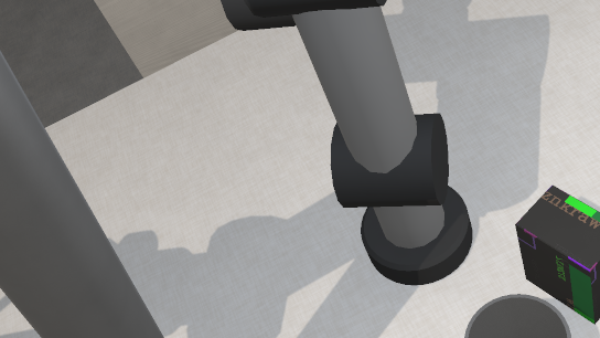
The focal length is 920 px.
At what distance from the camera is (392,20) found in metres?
1.07

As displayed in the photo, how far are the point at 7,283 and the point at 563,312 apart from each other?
0.52 metres

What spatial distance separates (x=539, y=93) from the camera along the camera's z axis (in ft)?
3.09

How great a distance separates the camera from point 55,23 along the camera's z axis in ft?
7.99

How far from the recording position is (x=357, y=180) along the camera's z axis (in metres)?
0.75

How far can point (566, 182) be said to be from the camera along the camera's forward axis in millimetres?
870

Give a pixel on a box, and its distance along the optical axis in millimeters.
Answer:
(574,253), 720 millimeters

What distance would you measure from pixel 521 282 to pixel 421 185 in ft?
0.52

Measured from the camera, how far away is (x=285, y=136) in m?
1.01

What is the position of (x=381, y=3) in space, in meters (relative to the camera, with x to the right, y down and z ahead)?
(0.052, -0.106, 0.591)

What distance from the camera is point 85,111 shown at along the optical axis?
3.712 ft

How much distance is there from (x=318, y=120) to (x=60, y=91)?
4.611 feet

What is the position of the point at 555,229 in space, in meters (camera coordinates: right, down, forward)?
(0.207, 0.049, 0.737)

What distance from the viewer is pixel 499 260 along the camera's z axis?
842mm
